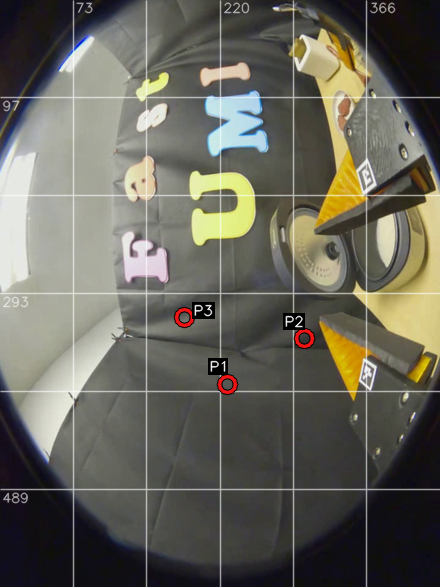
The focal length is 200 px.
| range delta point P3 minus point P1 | 0.239 m |
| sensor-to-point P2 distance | 0.897 m |
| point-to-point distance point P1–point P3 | 0.443 m |
